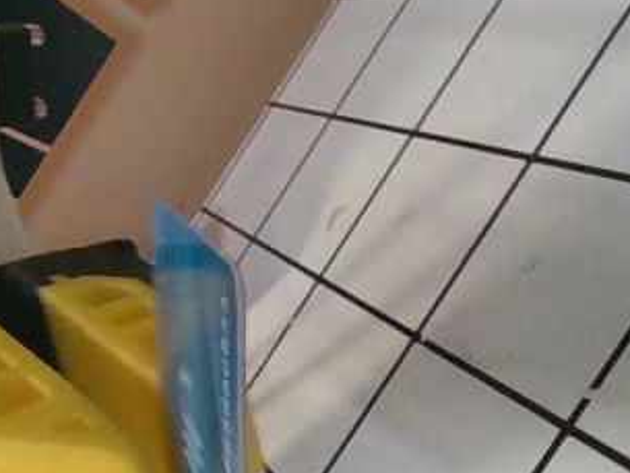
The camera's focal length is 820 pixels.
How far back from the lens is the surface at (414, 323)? 397 millimeters
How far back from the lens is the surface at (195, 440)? 95 millimeters
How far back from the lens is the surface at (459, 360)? 364 millimeters
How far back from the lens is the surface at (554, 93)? 411 millimeters
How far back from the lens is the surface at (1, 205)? 185 millimeters
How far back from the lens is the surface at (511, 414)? 328 millimeters
